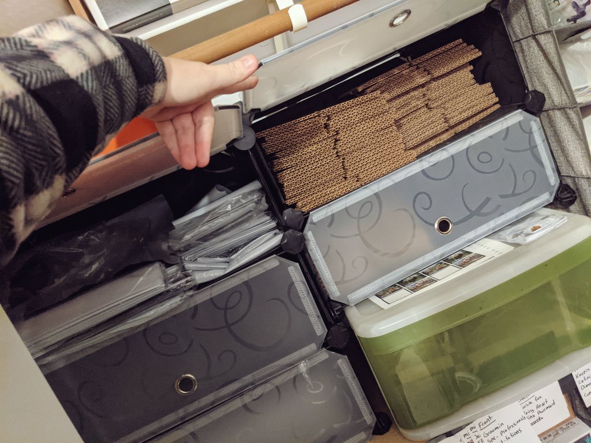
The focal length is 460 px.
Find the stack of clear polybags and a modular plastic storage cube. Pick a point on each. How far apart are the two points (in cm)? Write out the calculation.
Stack of clear polybags: at (225, 233), depth ≈ 59.8 cm
Modular plastic storage cube: at (430, 207), depth ≈ 61.4 cm
Gap across the image ≈ 27.6 cm
Depth gap = 61.4 - 59.8 = 1.6 cm
Total distance = sqrt(gap across the image^2 + depth gap^2) = sqrt(27.6^2 + 1.6^2) = 27.6 cm
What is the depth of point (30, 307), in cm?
53.5
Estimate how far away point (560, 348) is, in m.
0.59
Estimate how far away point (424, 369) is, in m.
0.57
